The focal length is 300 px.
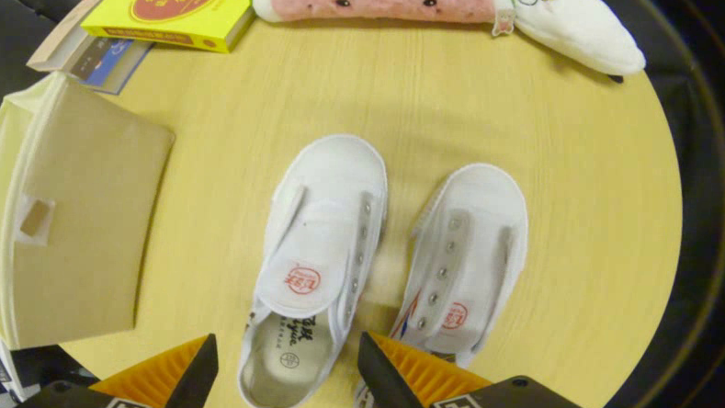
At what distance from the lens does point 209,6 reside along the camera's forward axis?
25.2cm

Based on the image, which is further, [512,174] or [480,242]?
[512,174]

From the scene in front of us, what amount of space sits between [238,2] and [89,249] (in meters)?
0.367

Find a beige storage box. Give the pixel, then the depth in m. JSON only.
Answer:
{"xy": [78, 214], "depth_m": 0.158}

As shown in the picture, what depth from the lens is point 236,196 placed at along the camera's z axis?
0.253 meters

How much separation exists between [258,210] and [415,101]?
7.51 inches

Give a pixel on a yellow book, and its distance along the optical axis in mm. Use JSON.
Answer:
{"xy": [175, 3], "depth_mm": 239}

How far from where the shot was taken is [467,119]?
0.264 meters

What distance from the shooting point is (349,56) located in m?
0.287

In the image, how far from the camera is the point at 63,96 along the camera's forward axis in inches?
4.78

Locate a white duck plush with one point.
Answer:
(579,26)

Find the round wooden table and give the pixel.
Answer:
[551,150]

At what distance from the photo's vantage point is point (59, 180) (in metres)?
0.134

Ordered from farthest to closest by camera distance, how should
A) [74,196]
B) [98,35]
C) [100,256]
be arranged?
[98,35] → [100,256] → [74,196]

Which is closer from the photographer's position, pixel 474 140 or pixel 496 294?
pixel 496 294

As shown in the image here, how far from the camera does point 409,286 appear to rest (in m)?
0.204

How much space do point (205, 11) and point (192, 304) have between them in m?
0.393

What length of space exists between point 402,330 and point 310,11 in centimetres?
35.2

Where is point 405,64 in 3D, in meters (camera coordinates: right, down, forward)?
(0.055, -0.168, 0.282)

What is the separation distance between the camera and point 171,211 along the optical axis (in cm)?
25.1

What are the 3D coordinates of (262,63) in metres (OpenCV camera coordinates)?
(-0.105, -0.187, 0.290)
